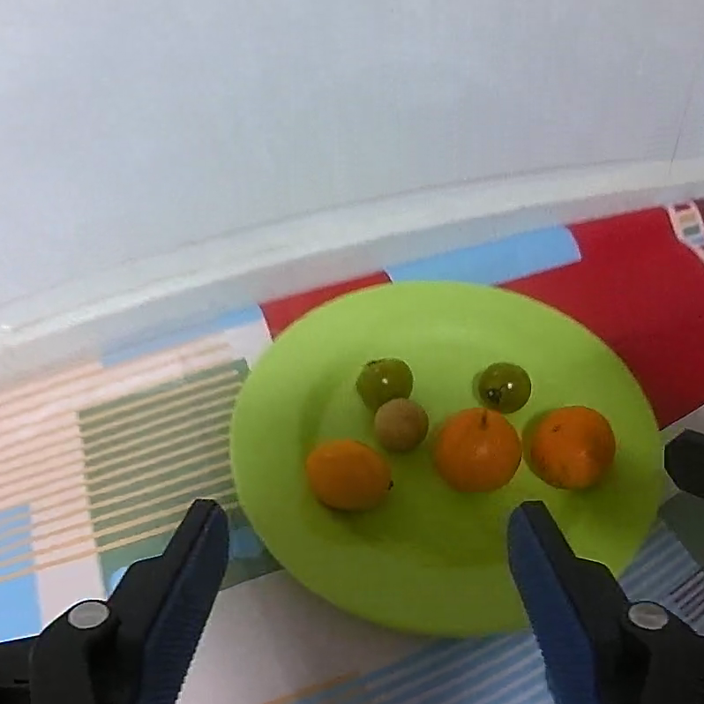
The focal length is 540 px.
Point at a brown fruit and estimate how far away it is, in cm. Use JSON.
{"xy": [400, 423], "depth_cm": 25.2}
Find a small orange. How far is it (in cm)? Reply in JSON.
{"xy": [479, 447], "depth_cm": 23.0}
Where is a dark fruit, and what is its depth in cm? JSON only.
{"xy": [504, 387], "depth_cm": 26.7}
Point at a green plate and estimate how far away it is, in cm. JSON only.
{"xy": [420, 563], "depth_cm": 21.9}
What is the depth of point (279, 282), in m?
0.325
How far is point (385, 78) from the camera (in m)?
0.278
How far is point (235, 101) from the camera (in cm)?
25.4
